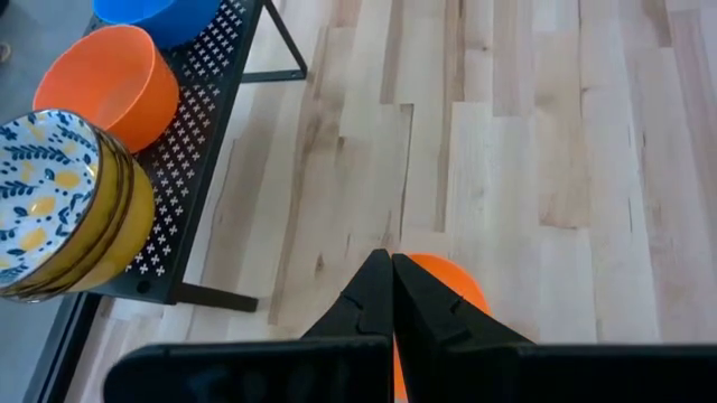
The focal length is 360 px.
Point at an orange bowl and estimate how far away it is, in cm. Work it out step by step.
Location: (108, 82)
Endpoints: (61, 56), (176, 108)
Size in pixels = sqrt((176 - 61)**2 + (108 - 56)**2) = 126 px
Real size ~ 11.4 cm
Depth = focal length * real size / size in pixels = 360 * 11.4 / 126 = 32.6 cm
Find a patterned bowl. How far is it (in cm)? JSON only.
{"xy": [48, 139], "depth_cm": 24.6}
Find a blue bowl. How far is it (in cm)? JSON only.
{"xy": [175, 20], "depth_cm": 32.1}
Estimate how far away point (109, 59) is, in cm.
33.0
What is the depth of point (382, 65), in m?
0.456
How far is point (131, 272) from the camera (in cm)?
27.4
